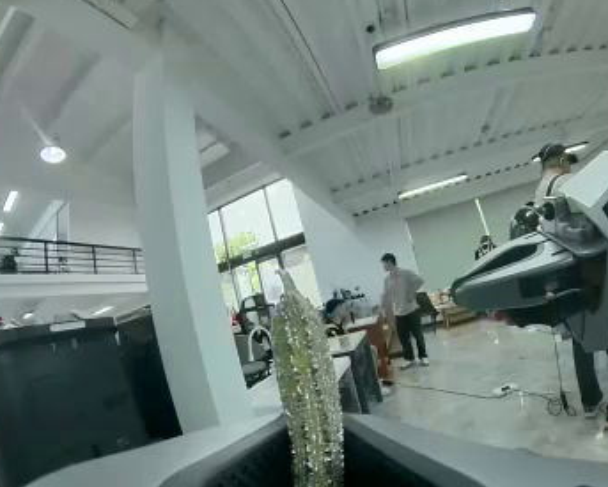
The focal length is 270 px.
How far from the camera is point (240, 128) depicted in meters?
2.18

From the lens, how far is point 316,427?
7.6cm

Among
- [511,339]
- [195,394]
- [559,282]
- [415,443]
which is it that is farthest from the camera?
[511,339]

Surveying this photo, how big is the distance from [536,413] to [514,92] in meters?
3.55

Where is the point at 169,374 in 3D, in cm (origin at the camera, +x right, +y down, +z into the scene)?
(-57.4, 53.8, 97.9)

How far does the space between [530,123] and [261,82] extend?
413.8cm

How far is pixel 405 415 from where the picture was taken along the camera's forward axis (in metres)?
2.12

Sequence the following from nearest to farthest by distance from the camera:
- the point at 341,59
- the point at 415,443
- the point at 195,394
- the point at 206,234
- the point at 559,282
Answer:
the point at 415,443 → the point at 559,282 → the point at 195,394 → the point at 206,234 → the point at 341,59

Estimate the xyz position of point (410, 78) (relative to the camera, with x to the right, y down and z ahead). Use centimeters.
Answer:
(101.4, -163.9, 237.4)

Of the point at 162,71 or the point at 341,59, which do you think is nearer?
the point at 162,71

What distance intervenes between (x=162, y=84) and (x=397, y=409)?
3.14m

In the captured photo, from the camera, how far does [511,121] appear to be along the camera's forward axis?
129.89 inches

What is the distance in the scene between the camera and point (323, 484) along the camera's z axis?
72mm

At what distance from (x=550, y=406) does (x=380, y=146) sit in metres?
3.43

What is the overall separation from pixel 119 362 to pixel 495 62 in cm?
380.4

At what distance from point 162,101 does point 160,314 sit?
3.275ft

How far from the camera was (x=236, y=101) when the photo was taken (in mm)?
2050

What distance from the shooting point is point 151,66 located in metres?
1.28

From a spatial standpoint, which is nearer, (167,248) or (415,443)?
(415,443)

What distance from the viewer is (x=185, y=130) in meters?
1.27

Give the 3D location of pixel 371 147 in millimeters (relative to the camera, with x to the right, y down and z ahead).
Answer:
(889, -1297, 3507)

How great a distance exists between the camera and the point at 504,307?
0.625 ft

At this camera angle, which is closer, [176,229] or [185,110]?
[176,229]
